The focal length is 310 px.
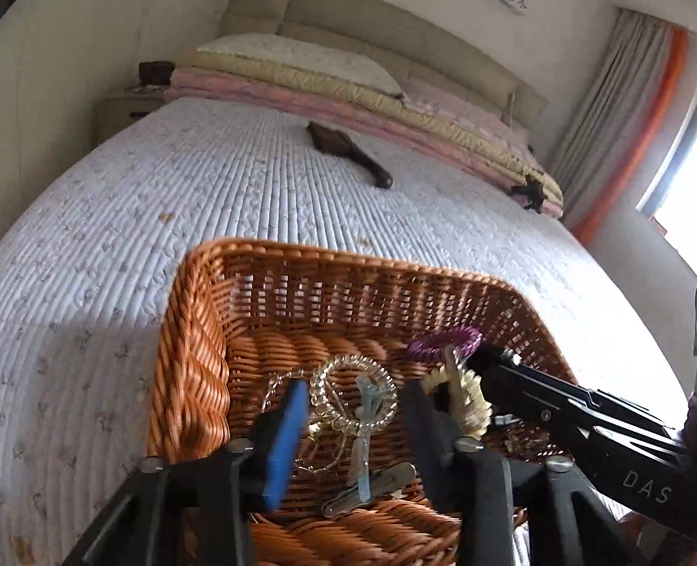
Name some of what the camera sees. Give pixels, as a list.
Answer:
- thin chain (277,387)

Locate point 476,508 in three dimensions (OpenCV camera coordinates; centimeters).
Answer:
(2.7, 4.8, 4.8)

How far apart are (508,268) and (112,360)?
54.2 cm

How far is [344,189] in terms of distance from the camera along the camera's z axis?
461mm

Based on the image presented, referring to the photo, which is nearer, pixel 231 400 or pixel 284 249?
pixel 231 400

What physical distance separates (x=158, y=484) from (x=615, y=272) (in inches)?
84.13

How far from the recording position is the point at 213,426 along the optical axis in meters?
0.122

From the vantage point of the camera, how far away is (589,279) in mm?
745

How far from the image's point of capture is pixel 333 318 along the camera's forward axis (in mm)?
218

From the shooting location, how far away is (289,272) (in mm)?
193

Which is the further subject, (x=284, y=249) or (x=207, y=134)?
(x=207, y=134)

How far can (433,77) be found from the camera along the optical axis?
126.9cm

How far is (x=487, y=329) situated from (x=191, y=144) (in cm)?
50.6

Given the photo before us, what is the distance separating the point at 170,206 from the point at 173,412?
0.870 ft

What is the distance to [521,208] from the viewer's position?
102.2cm

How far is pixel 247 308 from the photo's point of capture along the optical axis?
19.4 centimetres

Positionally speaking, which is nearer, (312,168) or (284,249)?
(284,249)

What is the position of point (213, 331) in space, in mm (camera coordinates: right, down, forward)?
(-78, 27, 163)
